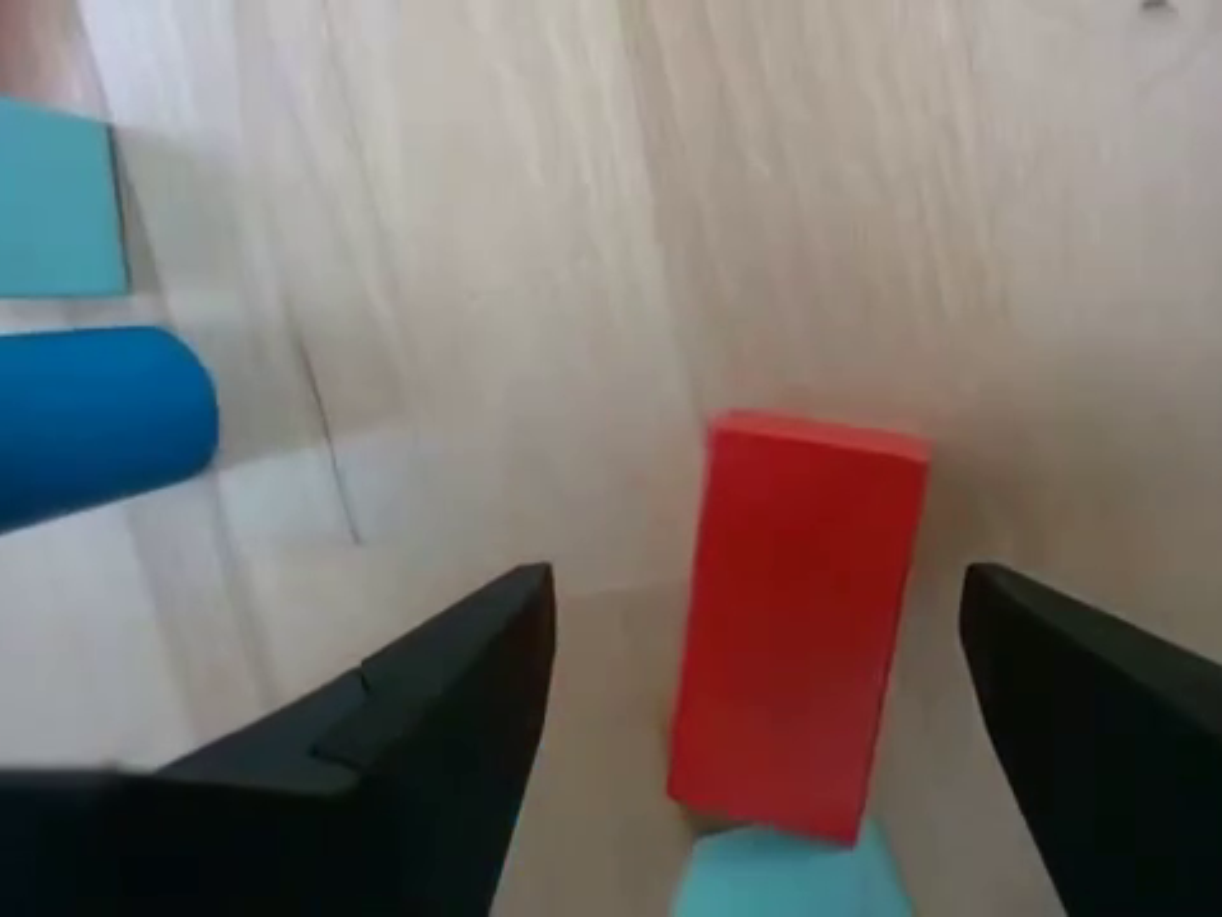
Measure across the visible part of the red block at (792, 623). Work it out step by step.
True size: about 2.9 cm
Opposite edges: (691, 605), (894, 642)
Size in pixels = sqrt((894 - 691)^2 + (642 - 605)^2) = 206 px
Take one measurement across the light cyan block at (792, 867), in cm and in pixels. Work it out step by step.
True size: about 3.5 cm
Opposite edges: (683, 867), (897, 867)
Size in pixels = 897 - 683 = 214 px
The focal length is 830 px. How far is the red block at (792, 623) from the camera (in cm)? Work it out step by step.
Distance = focal length * true size / size in pixels = 830 * 2.9 / 206 = 11.7 cm
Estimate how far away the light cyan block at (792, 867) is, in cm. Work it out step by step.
Distance = focal length * true size / size in pixels = 830 * 3.5 / 214 = 13.6 cm
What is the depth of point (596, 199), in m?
0.125
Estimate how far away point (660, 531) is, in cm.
13.3
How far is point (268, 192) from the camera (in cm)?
13.8
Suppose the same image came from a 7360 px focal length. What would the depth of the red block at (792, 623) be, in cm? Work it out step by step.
Distance = focal length * true size / size in pixels = 7360 * 2.9 / 206 = 103.6 cm
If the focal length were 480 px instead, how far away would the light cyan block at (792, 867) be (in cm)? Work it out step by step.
Distance = focal length * true size / size in pixels = 480 * 3.5 / 214 = 7.9 cm
